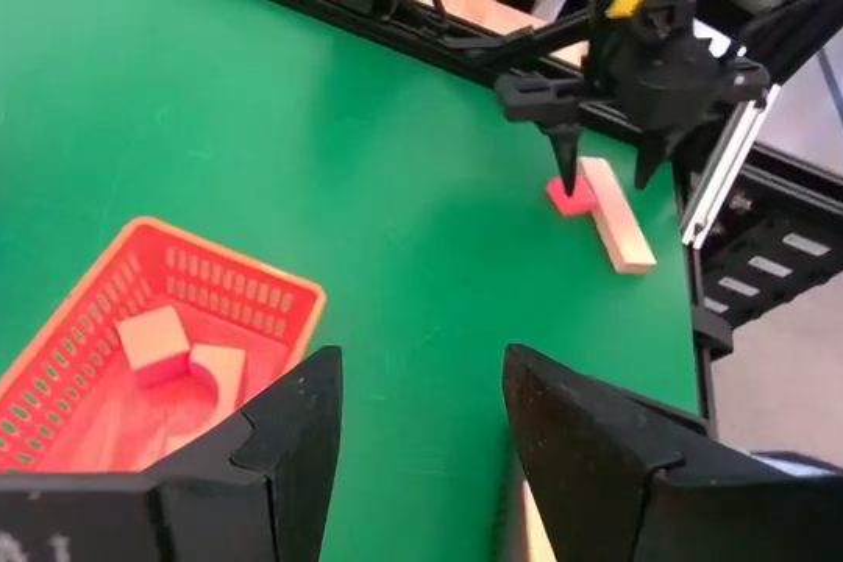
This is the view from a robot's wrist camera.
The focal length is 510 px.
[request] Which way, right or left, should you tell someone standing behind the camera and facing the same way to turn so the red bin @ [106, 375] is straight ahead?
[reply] Left.
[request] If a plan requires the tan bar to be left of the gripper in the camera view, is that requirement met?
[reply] No.
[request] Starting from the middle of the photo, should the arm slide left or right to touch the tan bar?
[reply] Right.
